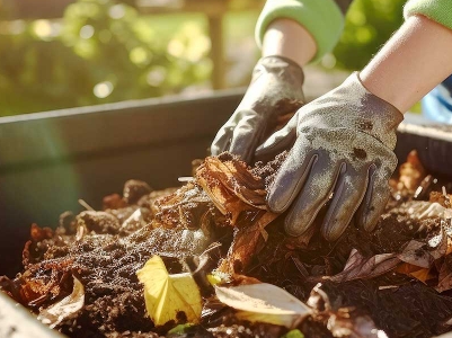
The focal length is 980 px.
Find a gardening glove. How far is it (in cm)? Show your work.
Pixel: (335, 160)
Endpoints: (294, 236), (369, 91)
Size in pixels = sqrt((369 - 294)^2 + (236 - 91)^2) = 163 px
Actual size: about 18.6 cm
Depth = focal length * actual size / size in pixels = 980 * 18.6 / 163 = 111.8 cm
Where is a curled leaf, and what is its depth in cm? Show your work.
Pixel: (264, 303)
Endpoints: (215, 293), (308, 313)
Size in pixels = sqrt((308 - 215)^2 + (313 - 293)^2) = 95 px
Actual size: about 9.5 cm
Depth = focal length * actual size / size in pixels = 980 * 9.5 / 95 = 98.0 cm
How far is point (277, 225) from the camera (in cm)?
112.8
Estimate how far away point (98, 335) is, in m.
1.01
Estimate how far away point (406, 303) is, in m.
1.05
